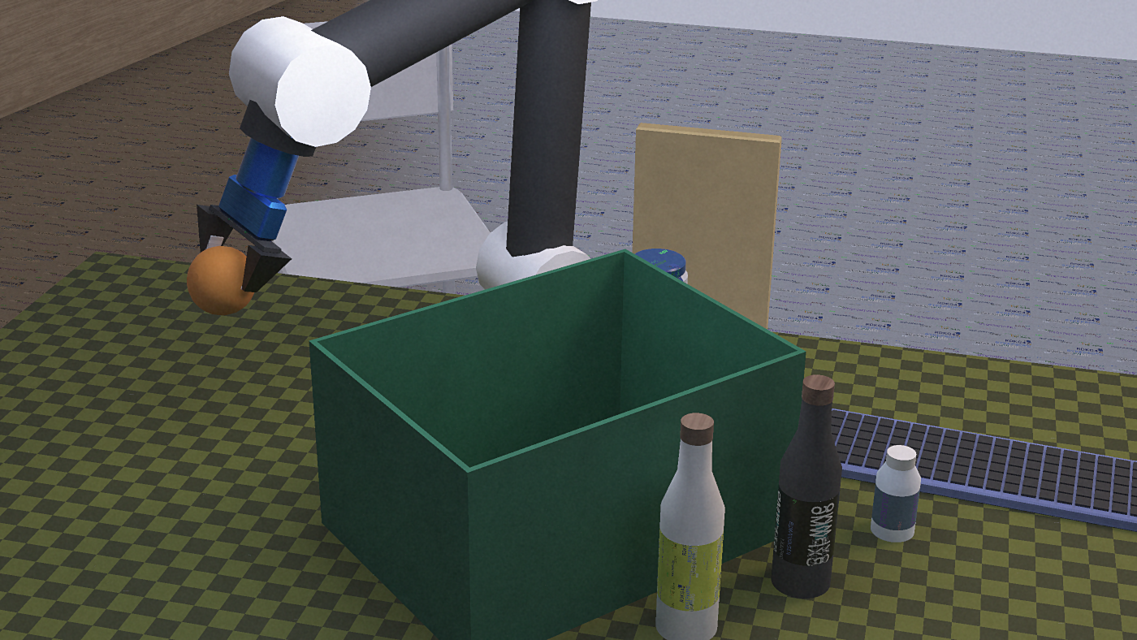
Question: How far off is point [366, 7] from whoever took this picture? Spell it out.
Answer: one hundred seventy-four centimetres

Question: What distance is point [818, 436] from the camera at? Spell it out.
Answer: one hundred fifty-five centimetres

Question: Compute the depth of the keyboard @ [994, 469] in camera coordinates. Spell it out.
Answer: one hundred eighty-one centimetres

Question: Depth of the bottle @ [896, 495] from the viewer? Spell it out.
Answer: one hundred sixty-eight centimetres

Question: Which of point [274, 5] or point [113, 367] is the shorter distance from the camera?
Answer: point [113, 367]

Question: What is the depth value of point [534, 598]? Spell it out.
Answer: one hundred fifty-two centimetres

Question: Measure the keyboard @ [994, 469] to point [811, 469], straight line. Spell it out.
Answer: thirty-five centimetres

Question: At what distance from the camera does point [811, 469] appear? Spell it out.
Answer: one hundred fifty-five centimetres

